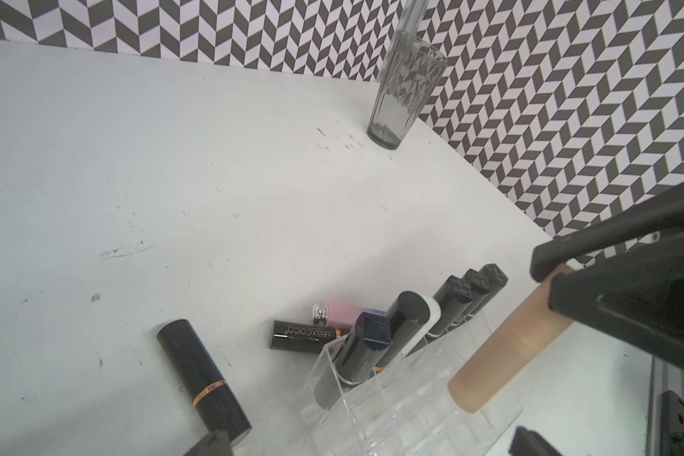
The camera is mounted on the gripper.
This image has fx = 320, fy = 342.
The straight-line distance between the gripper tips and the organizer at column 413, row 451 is 16.6 centimetres.
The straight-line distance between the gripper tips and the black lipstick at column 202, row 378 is 14.0 centimetres.
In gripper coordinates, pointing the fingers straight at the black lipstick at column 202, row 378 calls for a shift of 9.6 centimetres to the left and 6.2 centimetres down.
